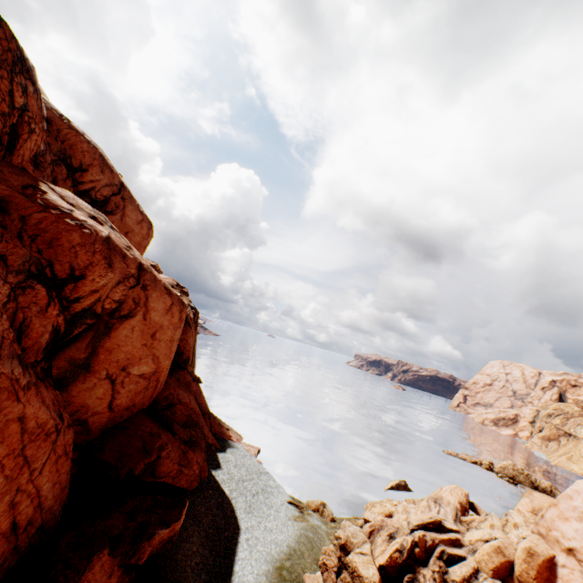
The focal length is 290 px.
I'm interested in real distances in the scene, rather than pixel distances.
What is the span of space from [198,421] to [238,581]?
11.0 m

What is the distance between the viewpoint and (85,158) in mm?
23875

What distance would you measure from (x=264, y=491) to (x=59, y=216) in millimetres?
22960

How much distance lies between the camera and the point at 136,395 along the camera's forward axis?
1978 centimetres

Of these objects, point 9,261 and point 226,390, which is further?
point 226,390

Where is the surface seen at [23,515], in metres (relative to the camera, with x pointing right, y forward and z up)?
(-9.18, 9.98, -7.65)

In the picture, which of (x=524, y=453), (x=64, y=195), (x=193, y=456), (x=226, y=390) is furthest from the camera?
(x=524, y=453)

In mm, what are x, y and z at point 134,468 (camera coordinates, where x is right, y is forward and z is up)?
(-8709, 16156, -9820)

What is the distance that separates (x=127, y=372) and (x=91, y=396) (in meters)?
2.35

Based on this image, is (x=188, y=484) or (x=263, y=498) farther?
(x=263, y=498)

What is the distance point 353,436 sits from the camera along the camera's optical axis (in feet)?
154

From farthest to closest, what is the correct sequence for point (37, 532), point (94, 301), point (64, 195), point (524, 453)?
point (524, 453)
point (64, 195)
point (94, 301)
point (37, 532)

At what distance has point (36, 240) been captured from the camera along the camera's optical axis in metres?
12.2

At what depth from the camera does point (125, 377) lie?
18562 millimetres

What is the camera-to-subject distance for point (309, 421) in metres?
48.8

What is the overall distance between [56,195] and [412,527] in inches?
1085

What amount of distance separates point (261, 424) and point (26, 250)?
36.3 m

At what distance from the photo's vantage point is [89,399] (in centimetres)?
1662

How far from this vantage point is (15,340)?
9969 mm

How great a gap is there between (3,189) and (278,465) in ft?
99.1

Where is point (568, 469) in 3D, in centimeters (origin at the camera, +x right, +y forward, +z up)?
(6477, 6806, -4158)

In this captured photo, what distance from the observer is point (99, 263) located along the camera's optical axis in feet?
46.8
